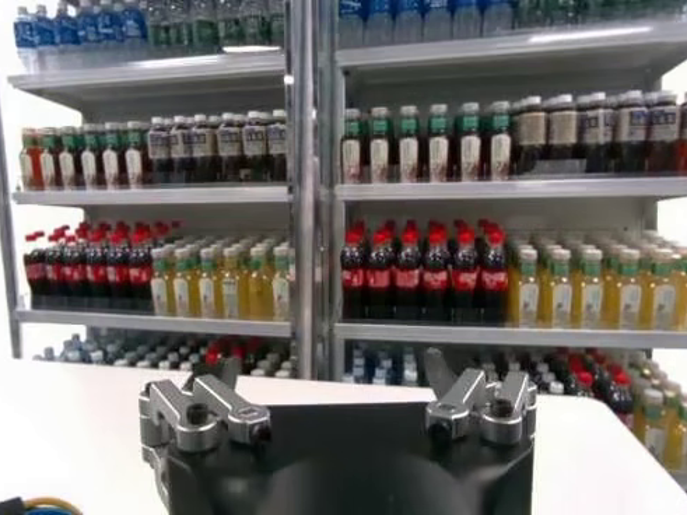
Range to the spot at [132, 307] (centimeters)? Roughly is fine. roughly 132 cm
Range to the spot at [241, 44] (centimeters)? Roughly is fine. roughly 124 cm
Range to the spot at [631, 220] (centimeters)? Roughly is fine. roughly 139 cm
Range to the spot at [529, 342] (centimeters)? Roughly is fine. roughly 113 cm
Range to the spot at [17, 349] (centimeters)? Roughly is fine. roughly 212 cm
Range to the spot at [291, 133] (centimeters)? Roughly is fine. roughly 107 cm
